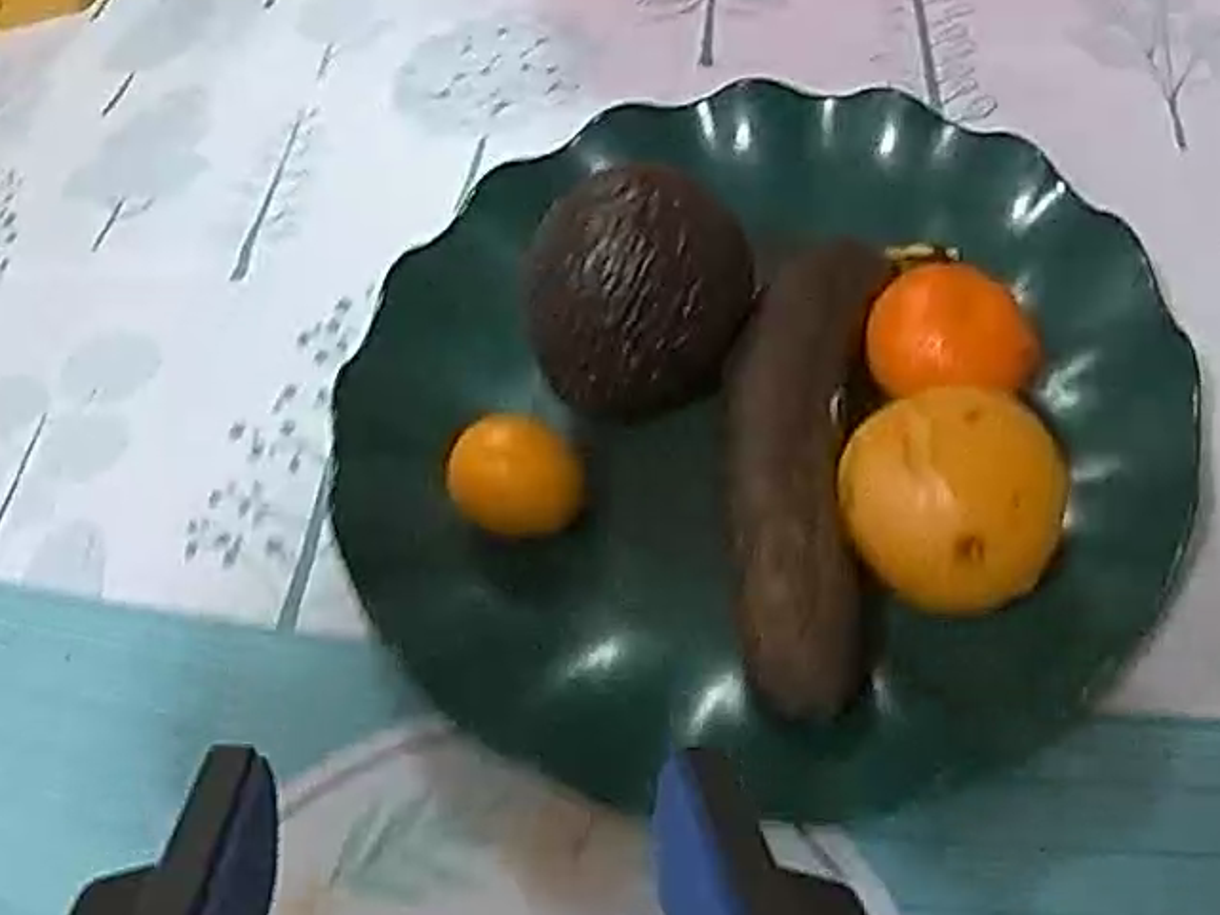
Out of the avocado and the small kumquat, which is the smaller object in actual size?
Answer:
The small kumquat
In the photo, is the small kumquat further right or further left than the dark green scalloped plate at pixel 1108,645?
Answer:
Left
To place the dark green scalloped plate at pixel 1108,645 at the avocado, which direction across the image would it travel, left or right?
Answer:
Left
